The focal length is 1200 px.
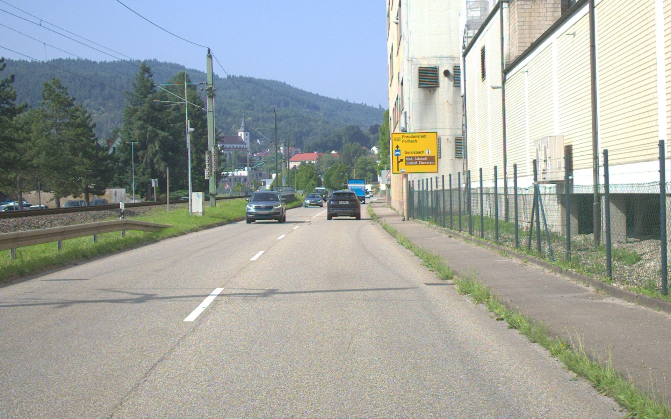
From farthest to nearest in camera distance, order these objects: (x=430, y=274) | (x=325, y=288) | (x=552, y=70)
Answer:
(x=552, y=70), (x=430, y=274), (x=325, y=288)

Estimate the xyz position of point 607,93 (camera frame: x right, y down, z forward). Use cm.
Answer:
(518, -210, 2259)

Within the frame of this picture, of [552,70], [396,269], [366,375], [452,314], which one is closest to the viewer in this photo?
[366,375]

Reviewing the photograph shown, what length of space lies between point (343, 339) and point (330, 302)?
152 inches

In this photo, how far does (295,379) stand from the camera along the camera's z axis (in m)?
9.70

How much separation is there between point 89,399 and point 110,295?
355 inches

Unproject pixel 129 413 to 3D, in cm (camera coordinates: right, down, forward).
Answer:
(-142, 144, 832)

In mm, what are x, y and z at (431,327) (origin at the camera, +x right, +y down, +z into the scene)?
(1112, 1377, 13571)

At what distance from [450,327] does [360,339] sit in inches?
59.6

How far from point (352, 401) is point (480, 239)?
23.5 metres

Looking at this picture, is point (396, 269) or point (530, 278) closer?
point (530, 278)

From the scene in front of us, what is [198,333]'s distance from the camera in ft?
42.5

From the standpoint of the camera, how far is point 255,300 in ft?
54.9

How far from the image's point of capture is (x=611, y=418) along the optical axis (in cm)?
813

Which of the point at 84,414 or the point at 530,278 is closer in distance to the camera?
the point at 84,414

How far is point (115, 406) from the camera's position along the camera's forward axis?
8537mm

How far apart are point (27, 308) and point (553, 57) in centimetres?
1753

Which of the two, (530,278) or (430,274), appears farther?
(430,274)

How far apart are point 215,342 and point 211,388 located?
9.74ft

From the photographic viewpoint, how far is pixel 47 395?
9092mm

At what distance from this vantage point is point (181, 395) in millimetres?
9003

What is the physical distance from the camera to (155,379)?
9.86 metres

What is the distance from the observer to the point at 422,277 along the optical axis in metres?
21.0
